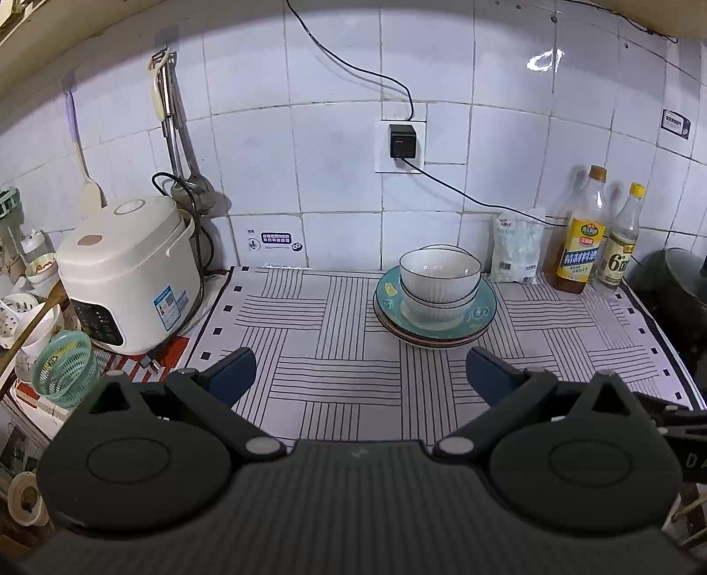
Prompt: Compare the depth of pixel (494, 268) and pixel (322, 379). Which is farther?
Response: pixel (494, 268)

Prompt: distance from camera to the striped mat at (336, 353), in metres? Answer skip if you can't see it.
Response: 0.497

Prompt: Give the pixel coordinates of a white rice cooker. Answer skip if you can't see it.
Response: (128, 269)

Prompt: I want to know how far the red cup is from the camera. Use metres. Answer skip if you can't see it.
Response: skip

